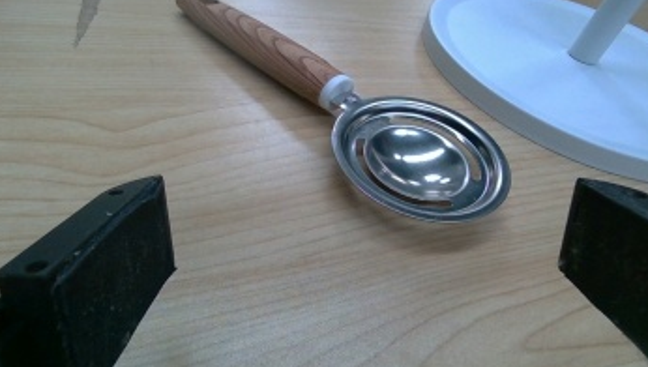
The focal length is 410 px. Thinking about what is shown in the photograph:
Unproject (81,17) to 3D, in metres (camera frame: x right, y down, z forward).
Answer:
(-0.129, -0.088, 0.216)

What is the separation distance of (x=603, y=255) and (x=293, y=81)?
14.1 centimetres

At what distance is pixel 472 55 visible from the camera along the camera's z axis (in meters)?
0.239

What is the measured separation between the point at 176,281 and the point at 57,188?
0.057 metres

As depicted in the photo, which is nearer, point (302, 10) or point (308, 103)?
point (308, 103)

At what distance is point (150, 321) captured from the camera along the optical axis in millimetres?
114

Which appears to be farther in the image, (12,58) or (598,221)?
(12,58)

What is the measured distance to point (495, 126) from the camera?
21.1cm

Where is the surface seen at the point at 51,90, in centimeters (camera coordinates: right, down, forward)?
(-11.7, -4.0, 17.3)

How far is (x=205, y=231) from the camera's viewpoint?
0.137 meters

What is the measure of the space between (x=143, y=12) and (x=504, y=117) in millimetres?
207

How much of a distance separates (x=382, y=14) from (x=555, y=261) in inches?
7.89

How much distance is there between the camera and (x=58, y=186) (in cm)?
14.0

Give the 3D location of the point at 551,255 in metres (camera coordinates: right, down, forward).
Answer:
(0.088, 0.028, 0.157)

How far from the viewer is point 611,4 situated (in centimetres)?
23.7

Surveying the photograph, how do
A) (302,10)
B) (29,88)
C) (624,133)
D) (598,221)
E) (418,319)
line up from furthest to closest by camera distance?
(302,10)
(624,133)
(29,88)
(418,319)
(598,221)

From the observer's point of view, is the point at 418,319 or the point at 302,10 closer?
the point at 418,319

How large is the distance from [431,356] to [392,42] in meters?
0.195

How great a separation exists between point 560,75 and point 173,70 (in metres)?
0.221

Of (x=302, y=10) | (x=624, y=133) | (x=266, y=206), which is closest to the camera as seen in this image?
(x=266, y=206)

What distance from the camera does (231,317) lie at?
0.390 feet

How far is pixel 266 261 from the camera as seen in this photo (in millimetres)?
134

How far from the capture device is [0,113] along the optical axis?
159mm
